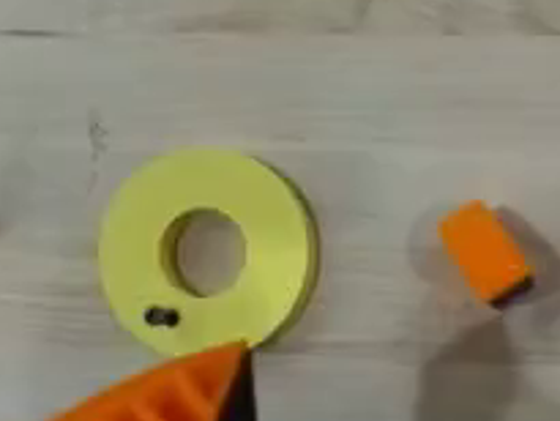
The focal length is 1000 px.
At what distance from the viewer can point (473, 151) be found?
42.1cm

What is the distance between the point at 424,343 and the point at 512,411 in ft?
0.153

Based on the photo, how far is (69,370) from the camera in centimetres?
45.4

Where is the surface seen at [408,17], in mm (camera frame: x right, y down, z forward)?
(56, -83, 436)

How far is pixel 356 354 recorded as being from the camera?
1.388 feet

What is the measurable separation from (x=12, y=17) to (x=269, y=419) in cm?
21.4

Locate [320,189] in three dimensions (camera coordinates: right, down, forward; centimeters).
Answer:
(1.8, -0.9, 43.6)

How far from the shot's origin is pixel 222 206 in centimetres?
42.9

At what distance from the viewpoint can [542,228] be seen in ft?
1.344

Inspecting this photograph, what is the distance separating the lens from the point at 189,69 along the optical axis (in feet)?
1.502

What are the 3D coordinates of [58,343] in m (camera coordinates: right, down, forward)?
(-0.095, 0.059, 0.457)

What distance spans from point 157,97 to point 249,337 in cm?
11.7

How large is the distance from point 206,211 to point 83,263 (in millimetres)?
64

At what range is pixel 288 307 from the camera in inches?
16.40

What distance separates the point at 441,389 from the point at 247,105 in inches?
5.88

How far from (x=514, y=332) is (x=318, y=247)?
9.1cm

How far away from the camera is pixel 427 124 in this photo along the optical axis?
428mm

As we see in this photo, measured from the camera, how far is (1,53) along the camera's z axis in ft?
1.578
